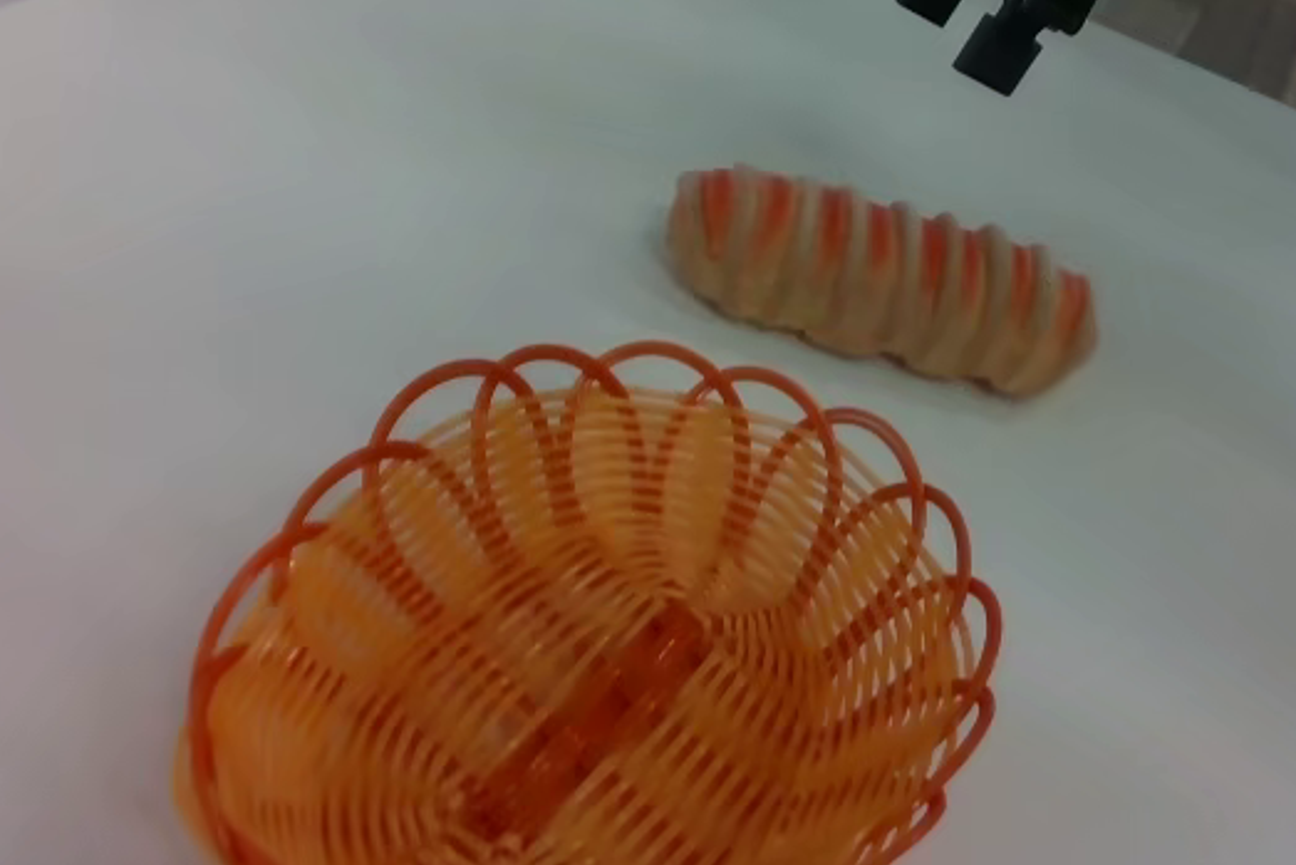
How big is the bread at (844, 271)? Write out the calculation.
Actual span ≈ 13.7 cm
Edge pixels: (667, 225), (1096, 338)
Span in the image = √((1096 - 667)² + (338 - 225)²) = 444 px
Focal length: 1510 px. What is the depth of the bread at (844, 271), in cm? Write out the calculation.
Distance from the camera = focal length · actual span / span in the image = 1510 · 13.7 / 444 = 46.6 cm
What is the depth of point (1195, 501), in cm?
45.6
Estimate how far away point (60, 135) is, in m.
0.446
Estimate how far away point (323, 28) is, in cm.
55.2
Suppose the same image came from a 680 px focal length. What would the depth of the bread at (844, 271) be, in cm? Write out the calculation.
Distance from the camera = focal length · actual span / span in the image = 680 · 13.7 / 444 = 21.0 cm
